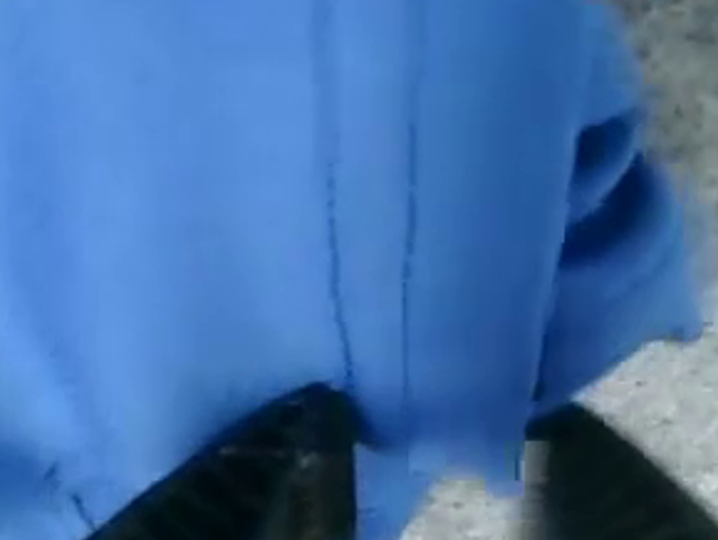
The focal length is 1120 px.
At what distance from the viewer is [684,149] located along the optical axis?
0.113m

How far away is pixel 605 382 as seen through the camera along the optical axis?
0.143 metres

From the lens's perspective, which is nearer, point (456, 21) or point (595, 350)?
point (456, 21)

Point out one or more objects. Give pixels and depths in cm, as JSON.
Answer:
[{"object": "blue shirt", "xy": [28, 60], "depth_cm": 10.4}]

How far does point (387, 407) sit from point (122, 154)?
44 millimetres

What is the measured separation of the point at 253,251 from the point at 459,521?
0.223 feet

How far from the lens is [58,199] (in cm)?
11.5

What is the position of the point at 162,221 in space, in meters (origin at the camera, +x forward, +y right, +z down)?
(0.116, -0.020, -0.005)

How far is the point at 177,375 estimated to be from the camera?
13.2cm

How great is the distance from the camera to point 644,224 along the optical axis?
117 mm

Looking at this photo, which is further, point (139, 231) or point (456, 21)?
point (139, 231)

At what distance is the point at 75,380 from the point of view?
13.3cm

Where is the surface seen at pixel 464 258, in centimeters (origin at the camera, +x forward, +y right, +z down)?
(11.5, 1.1, -0.1)

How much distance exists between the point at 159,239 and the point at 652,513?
0.186ft

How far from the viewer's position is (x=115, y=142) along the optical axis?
0.110m

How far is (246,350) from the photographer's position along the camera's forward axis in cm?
12.9
